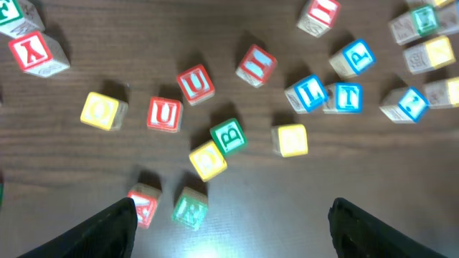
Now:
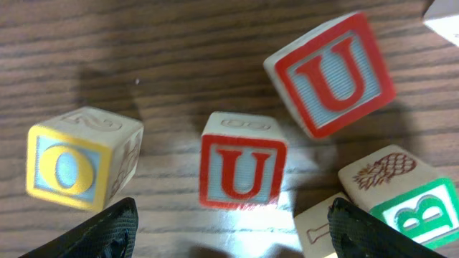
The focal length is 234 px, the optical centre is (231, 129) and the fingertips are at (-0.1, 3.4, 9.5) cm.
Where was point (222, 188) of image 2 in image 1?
[156, 118]
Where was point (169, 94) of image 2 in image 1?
[140, 91]
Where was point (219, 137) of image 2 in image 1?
[157, 98]
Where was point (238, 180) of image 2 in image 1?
[162, 115]
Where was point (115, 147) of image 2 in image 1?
[119, 103]
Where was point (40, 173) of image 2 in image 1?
[88, 111]
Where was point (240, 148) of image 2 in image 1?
[164, 102]
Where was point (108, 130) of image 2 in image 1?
[115, 100]
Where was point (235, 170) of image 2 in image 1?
[162, 111]
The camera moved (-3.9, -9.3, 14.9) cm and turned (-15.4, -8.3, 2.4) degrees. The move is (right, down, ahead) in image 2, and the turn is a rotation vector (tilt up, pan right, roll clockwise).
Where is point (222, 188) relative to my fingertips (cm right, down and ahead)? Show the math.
Match in image 1: (156, 118)
Lens distortion: small
With the camera's turn undone = (156, 118) rotated by (15.4, 8.3, -2.4) degrees = (188, 57)
Disparity in y = 57 − 188 = -131 px
Pixels from centre = 57 − 129 = -72 px
Depth = (focal length × move down − pixels from centre × move ahead) ÷ disparity = (234 × (-9.3) − (-72) × 14.9) ÷ (-131) = (-2176.2 − (-1072.8)) ÷ (-131) = -1103.4 ÷ (-131) = 8.4 cm
Right of the camera = (x − centre x) × depth ÷ focal length = (222 − 231) × 8.4 ÷ 234 = -0.3 cm
Down from the camera = (y − centre y) × depth ÷ focal length = (188 − 129) × 8.4 ÷ 234 = 2.1 cm
Offset = (right, down, depth) − fingertips = (-0.3, 2.1, 8.4) − (-0.1, 3.4, 9.5) = (-0.2, -1.3, -1.1) cm
Between the fingers? maybe
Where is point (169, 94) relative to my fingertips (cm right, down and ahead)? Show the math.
Match in image 1: (140, 91)
Lens distortion: small
With the camera's turn undone = (140, 91) rotated by (15.4, 8.3, -2.4) degrees = (169, 29)
Disparity in y = 29 − 94 = -65 px
Pixels from centre = 29 − 129 = -100 px
Depth = (focal length × move down − pixels from centre × move ahead) ÷ disparity = (234 × (-9.3) − (-100) × 14.9) ÷ (-65) = (-2176.2 − (-1490)) ÷ (-65) = -686.2 ÷ (-65) = 10.6 cm
Right of the camera = (x − centre x) × depth ÷ focal length = (169 − 231) × 10.6 ÷ 234 = -2.8 cm
Down from the camera = (y − centre y) × depth ÷ focal length = (94 − 129) × 10.6 ÷ 234 = -1.6 cm
Offset = (right, down, depth) − fingertips = (-2.8, -1.6, 10.6) − (-0.1, 3.4, 9.5) = (-2.7, -5.0, 1.1) cm
Between the fingers? no
